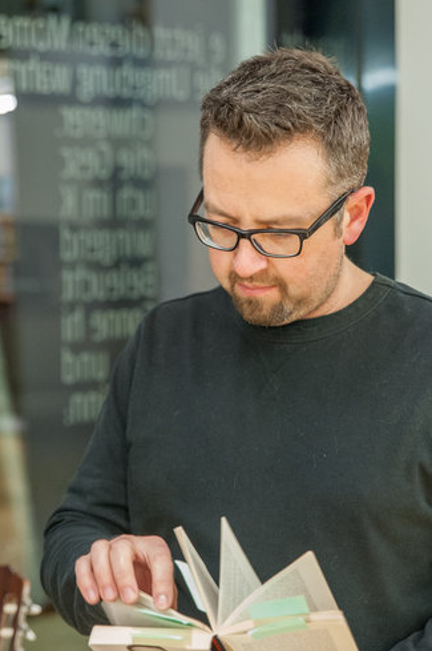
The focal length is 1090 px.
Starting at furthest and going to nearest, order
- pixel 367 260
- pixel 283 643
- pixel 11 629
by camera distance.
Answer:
pixel 367 260 → pixel 11 629 → pixel 283 643

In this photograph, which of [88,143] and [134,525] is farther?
[88,143]

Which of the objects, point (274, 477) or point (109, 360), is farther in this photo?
point (109, 360)

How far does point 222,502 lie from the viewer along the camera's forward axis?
1.57 meters

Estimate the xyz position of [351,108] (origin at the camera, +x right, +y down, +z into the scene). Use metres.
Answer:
(0.19, -0.30, 1.51)

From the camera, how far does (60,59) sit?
2951mm

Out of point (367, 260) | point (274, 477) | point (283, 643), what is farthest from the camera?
point (367, 260)

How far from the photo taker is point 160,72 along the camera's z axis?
3.13m

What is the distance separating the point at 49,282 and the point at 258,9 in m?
1.05

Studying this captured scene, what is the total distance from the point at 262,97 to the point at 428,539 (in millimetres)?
641

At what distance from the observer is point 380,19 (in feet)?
9.85

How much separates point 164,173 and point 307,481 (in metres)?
1.78

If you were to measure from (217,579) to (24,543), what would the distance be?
1.61 meters

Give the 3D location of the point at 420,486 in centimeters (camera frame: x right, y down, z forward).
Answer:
(28, 22, 148)

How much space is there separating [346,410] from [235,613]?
0.44 m

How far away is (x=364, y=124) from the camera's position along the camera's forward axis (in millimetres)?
1537

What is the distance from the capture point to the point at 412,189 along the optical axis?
2983mm

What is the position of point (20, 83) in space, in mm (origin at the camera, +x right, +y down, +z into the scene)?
(-519, -643, 2907)

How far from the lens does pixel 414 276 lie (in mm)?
2998

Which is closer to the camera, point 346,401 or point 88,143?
point 346,401

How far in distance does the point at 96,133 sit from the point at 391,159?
817mm

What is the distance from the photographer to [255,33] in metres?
3.28

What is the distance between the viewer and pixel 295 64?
1503 millimetres
